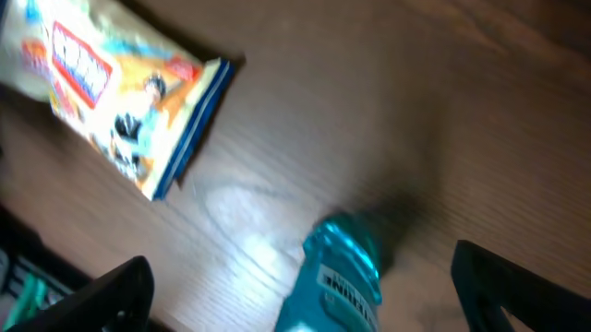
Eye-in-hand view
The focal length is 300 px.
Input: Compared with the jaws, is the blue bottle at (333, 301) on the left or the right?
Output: right
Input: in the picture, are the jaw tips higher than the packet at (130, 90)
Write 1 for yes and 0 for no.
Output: 0
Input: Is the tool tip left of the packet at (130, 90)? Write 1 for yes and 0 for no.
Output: 0
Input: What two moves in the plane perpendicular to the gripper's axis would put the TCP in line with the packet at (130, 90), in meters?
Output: 0.124 to the left and 0.028 up
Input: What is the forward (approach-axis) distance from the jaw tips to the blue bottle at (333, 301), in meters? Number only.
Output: 0.042
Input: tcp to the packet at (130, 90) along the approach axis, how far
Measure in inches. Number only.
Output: 6.2
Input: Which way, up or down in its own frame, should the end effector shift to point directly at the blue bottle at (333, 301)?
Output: down
